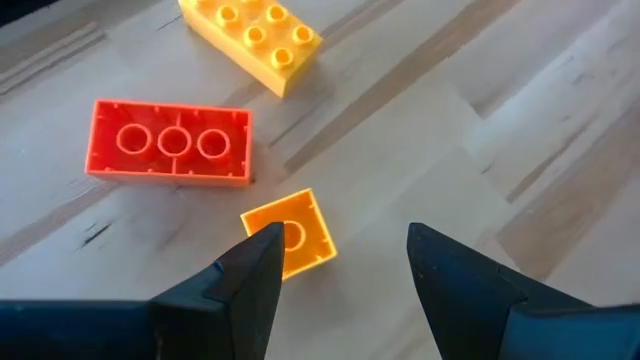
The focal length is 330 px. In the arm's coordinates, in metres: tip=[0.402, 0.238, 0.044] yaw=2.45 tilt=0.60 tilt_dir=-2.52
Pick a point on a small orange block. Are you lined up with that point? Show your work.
Small orange block: pixel (310, 248)
Going straight down, the gripper lands at: (332, 243)
Gap right in the image ~ -0.009 m
Gap up in the image ~ -0.002 m
Image right, in the arm's axes = (cos(yaw), sin(yaw)) = (cos(2.45), sin(2.45)) = (-0.770, 0.638)
Image up, in the arm's axes = (-sin(yaw), cos(yaw)) = (-0.638, -0.770)
Move = gap right * image right + gap up * image up = -0.009 * (-0.770, 0.638) + (-0.002) * (-0.638, -0.770) = (0.008, -0.004) m
Goal = tip + move = (0.402, 0.238) + (0.008, -0.004) = (0.410, 0.234) m
Length of the move = sqrt(0.008**2 + (-0.004)**2) = 0.009 m
Lined up (within 0.02 m)? 0.009 < 0.02, so yes
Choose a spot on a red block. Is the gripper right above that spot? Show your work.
Red block: pixel (176, 144)
Going straight down, the gripper lands at: (332, 243)
Gap right in the image ~ -0.069 m
Gap up in the image ~ 0.043 m
Image right, in the arm's axes = (cos(yaw), sin(yaw)) = (cos(2.45), sin(2.45)) = (-0.770, 0.638)
Image up, in the arm's axes = (-sin(yaw), cos(yaw)) = (-0.638, -0.770)
Move = gap right * image right + gap up * image up = -0.069 * (-0.770, 0.638) + 0.043 * (-0.638, -0.770) = (0.026, -0.077) m
Goal = tip + move = (0.402, 0.238) + (0.026, -0.077) = (0.428, 0.161) m
Length of the move = sqrt(0.026**2 + (-0.077)**2) = 0.081 m
Lined up (within 0.02 m)? 0.081 >= 0.02, so no
